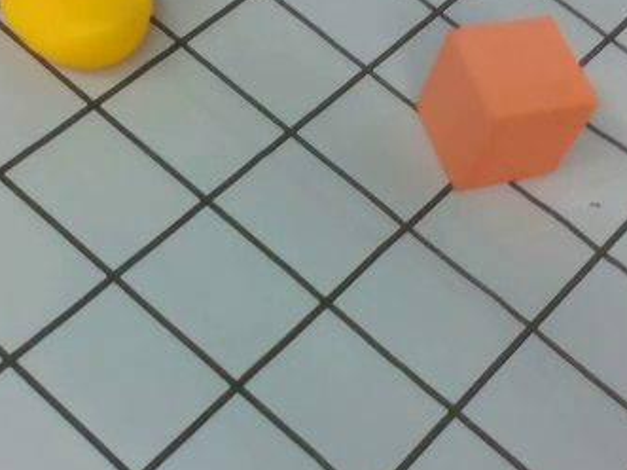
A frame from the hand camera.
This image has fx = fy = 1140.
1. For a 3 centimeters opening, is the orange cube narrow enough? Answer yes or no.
No
